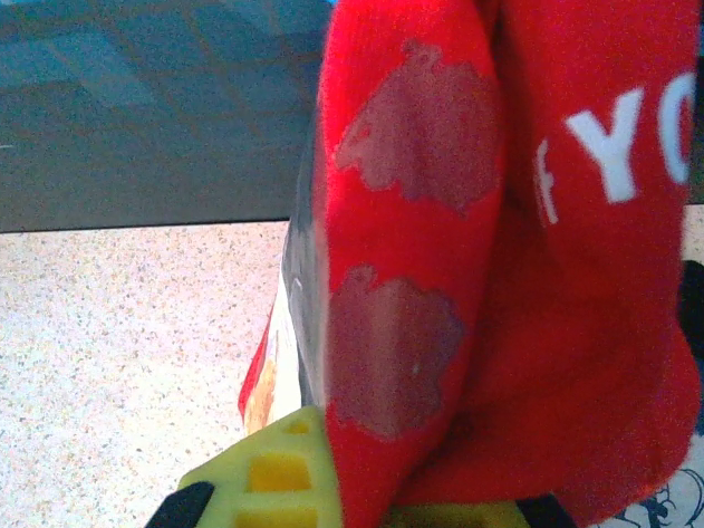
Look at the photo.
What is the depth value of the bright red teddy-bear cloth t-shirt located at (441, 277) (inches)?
2.1 in.
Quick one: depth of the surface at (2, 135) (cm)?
27.5 cm.
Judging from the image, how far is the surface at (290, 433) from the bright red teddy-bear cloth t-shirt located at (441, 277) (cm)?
3.8 cm.
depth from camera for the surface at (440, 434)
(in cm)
5.6 cm.
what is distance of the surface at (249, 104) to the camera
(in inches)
9.4 in.
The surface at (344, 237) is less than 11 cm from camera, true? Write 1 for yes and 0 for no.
1
